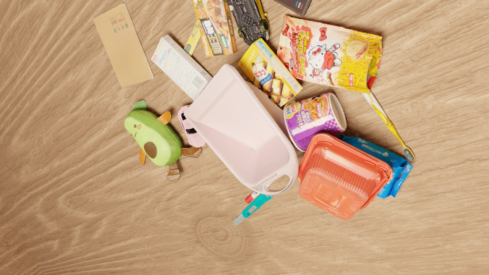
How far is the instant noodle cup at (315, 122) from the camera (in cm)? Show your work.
Edge pixels: (287, 132), (342, 108)
Physical span ≈ 12.4 cm
Span in pixels = √((342 - 287)² + (132 - 108)²) = 60 px
Focal length ≈ 350 px
Depth = focal length · physical span / span in pixels = 350 · 12.4 / 60 = 72.3 cm
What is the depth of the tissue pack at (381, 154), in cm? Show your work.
Edge pixels: (338, 137), (406, 178)
Physical span ≈ 16.5 cm
Span in pixels = √((406 - 338)² + (178 - 137)²) = 79 px
Depth = focal length · physical span / span in pixels = 350 · 16.5 / 79 = 73.1 cm
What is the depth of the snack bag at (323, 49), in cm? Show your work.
Edge pixels: (278, 44), (379, 67)
Physical span ≈ 20.2 cm
Span in pixels = √((379 - 278)² + (67 - 44)²) = 104 px
Depth = focal length · physical span / span in pixels = 350 · 20.2 / 104 = 68.0 cm
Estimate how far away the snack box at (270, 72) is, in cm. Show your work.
Edge pixels: (248, 48), (290, 100)
Physical span ≈ 14.4 cm
Span in pixels = √((290 - 248)² + (100 - 48)²) = 67 px
Depth = focal length · physical span / span in pixels = 350 · 14.4 / 67 = 75.2 cm
